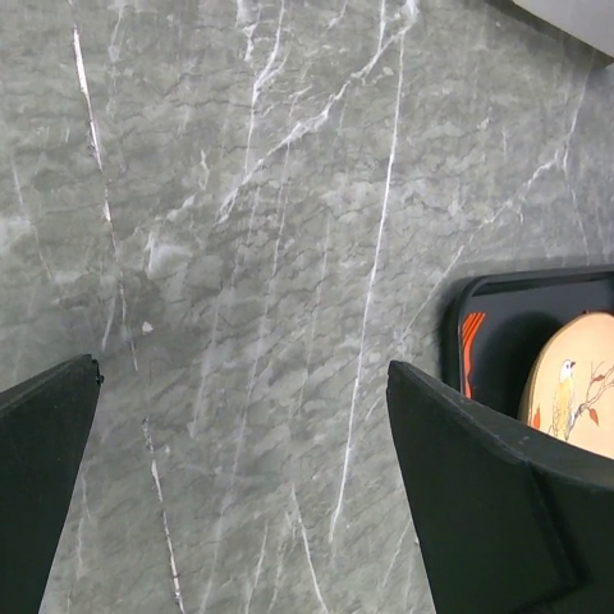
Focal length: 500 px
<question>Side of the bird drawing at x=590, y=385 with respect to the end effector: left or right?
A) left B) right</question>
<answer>B</answer>
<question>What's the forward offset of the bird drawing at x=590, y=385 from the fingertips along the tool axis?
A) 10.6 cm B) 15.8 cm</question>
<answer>B</answer>
